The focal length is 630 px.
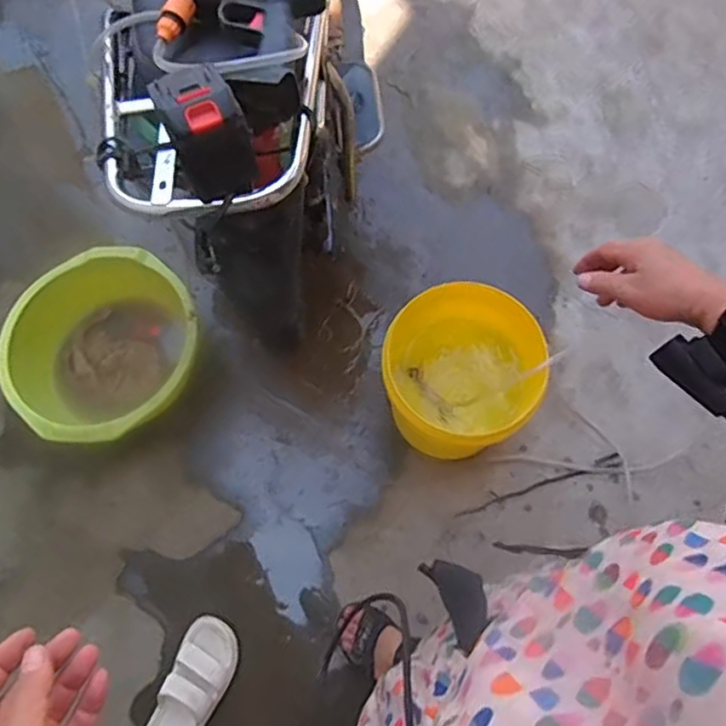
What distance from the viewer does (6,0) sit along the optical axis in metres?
1.90

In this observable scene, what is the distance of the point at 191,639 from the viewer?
1296 millimetres

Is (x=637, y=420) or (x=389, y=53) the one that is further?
(x=389, y=53)

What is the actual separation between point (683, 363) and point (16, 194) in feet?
5.56

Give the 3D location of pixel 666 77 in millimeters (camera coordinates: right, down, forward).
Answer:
(901, -844, 1752)

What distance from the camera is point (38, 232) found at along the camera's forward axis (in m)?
1.61

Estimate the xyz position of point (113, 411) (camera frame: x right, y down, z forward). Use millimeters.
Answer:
(-554, 102, 1433)

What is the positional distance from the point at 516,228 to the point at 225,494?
96.8 centimetres

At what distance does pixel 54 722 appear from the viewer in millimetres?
421

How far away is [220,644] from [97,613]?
0.26 meters

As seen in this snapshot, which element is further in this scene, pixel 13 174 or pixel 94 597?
pixel 13 174

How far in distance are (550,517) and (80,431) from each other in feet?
3.16

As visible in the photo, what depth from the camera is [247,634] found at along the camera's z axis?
1365 mm

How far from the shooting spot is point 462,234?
159.1 centimetres

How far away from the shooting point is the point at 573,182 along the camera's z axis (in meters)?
1.63

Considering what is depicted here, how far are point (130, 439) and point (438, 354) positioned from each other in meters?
0.72

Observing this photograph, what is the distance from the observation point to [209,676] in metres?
1.29

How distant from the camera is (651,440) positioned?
1.47 metres

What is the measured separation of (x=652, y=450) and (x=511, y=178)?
768 mm

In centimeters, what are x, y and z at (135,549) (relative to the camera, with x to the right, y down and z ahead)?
(-47.9, 38.7, 139.3)

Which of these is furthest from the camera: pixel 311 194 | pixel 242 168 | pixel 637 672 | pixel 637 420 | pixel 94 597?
pixel 637 420

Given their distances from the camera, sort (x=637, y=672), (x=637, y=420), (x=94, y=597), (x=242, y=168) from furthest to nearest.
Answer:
1. (x=637, y=420)
2. (x=94, y=597)
3. (x=242, y=168)
4. (x=637, y=672)
